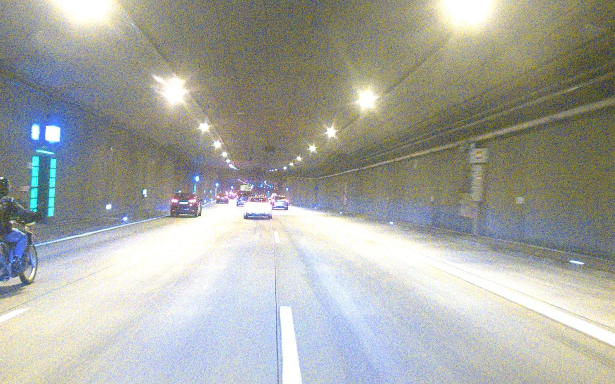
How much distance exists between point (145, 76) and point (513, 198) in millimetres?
12465

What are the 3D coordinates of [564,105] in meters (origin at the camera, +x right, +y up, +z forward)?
(6.88, 2.21, 16.47)

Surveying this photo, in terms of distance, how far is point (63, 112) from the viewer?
24.7m

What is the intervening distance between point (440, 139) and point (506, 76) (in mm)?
10174

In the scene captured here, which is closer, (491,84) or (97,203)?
(491,84)

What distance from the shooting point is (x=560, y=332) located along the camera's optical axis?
6.90 metres

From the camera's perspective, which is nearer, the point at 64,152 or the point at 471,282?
the point at 471,282

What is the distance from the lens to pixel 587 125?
15192 mm

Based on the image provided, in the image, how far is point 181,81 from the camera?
795 inches

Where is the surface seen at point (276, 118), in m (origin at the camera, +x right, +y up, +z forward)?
(-1.51, 3.38, 29.60)

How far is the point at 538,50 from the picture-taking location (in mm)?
14439

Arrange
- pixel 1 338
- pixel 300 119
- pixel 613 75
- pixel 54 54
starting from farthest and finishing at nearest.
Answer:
pixel 300 119 → pixel 54 54 → pixel 613 75 → pixel 1 338

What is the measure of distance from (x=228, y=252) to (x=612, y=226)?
30.7ft

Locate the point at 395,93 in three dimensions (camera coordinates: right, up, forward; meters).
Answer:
(3.00, 3.22, 20.94)

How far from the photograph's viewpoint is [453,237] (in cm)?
2228

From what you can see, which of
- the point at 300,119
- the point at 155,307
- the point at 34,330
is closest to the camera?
the point at 34,330

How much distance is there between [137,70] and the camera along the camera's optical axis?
19.2m

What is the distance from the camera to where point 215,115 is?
2937 cm

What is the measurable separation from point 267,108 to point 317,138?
1278 centimetres

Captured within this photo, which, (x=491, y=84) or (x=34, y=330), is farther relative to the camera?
(x=491, y=84)

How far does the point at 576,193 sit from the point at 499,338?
1030cm

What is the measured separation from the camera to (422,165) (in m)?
31.1

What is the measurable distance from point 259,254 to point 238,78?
21.5 feet
